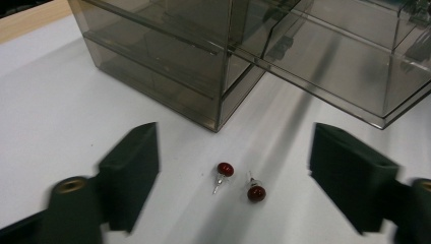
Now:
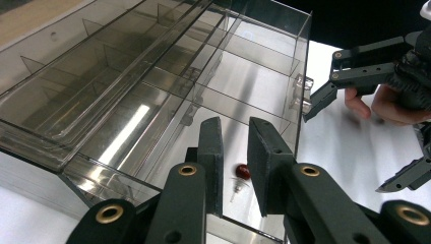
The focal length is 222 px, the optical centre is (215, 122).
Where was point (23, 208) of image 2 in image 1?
[138, 100]
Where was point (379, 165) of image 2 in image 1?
out of view
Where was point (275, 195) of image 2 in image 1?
on the gripper
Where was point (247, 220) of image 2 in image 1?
hidden
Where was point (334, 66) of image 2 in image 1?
moved
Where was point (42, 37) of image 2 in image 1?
out of view
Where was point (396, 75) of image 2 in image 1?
out of view
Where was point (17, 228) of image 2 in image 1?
[134, 111]
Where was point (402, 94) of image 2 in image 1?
out of view
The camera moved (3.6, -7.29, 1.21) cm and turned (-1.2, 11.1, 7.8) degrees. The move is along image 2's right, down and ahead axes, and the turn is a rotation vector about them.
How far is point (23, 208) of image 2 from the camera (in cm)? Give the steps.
In image 1: (138, 100)
Lens distortion: small
Without the rotation = (138, 100) rotated by (1.2, -11.1, -7.8) degrees = (83, 108)
Disparity in y = 108 - 208 = -100 px
Pixels from centre = 108 - 122 = -14 px
Depth = (focal length · move down - pixels from centre · move ahead) / disparity = (222 · (-7.29) - (-14) · 1.21) / (-100) = (-1618.38 - (-16.94)) / (-100) = -1601.44 / (-100) = 16.0 cm
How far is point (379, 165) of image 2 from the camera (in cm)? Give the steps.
In image 1: out of view, so can't triangulate
Depth by eye ≈ 22.8 cm
